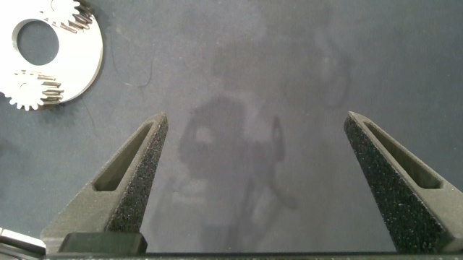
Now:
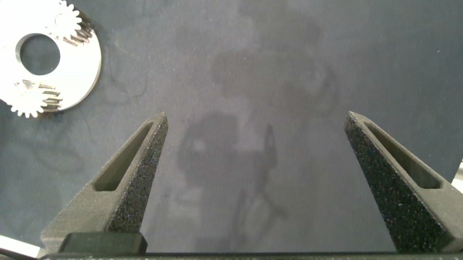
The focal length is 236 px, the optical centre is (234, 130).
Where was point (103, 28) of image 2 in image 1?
[103, 13]
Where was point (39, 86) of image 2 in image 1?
[38, 77]
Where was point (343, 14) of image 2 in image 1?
out of view
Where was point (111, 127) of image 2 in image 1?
[116, 119]
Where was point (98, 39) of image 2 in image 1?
[99, 25]
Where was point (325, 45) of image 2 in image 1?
[345, 28]
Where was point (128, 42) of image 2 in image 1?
[131, 28]
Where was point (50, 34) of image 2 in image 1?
[46, 19]
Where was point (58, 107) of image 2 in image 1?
[60, 99]
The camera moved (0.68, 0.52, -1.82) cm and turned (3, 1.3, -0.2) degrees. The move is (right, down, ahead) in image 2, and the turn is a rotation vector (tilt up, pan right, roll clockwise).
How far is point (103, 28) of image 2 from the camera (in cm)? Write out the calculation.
Same point in image 1: (103, 13)
Lens distortion: small
With the camera's turn undone = (103, 13) rotated by (-3, -1.3, 0.2) degrees = (100, 26)
Disparity in x = 100 − 103 = -3 px, too small to triangulate
Depth ≈ 28.8 cm
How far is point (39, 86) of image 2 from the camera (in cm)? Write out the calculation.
Same point in image 1: (38, 77)
Lens distortion: small
With the camera's turn undone = (38, 77) rotated by (-3, -1.3, 0.2) degrees = (31, 88)
Disparity in x = 31 − 39 = -8 px, too small to triangulate
Depth ≈ 26.2 cm
